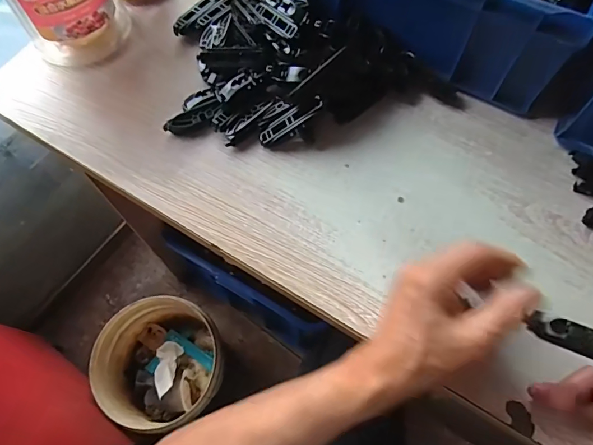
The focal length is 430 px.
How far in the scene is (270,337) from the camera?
111.2 centimetres

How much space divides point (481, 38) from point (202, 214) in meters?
0.326

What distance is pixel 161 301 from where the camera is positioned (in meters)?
0.947

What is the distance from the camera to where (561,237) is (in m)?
0.416

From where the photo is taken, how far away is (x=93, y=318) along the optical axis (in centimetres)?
115.5

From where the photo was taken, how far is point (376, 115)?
47.3cm

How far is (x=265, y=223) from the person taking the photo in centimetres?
42.4

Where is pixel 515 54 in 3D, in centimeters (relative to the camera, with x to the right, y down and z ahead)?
(20.8, -16.0, 41.2)

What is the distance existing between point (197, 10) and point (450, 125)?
1.095 feet

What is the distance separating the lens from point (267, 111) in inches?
17.96

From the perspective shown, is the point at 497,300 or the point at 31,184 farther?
the point at 31,184

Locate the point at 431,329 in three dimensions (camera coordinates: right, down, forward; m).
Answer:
(0.093, 0.074, 0.300)

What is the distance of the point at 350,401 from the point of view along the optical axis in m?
0.309

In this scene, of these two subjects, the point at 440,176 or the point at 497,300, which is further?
the point at 440,176

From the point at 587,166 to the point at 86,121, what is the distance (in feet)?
1.750

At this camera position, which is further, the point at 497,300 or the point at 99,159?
the point at 99,159

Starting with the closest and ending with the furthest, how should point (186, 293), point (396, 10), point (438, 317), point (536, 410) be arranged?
point (438, 317)
point (536, 410)
point (396, 10)
point (186, 293)

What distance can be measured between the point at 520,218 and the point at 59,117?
506 mm

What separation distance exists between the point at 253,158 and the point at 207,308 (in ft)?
2.583

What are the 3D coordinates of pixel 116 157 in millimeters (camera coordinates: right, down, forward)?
(-195, -70, 451)

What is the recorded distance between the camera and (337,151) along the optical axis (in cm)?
45.8

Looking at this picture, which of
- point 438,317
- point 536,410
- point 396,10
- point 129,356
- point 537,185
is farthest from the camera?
point 129,356

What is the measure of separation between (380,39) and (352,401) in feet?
1.204
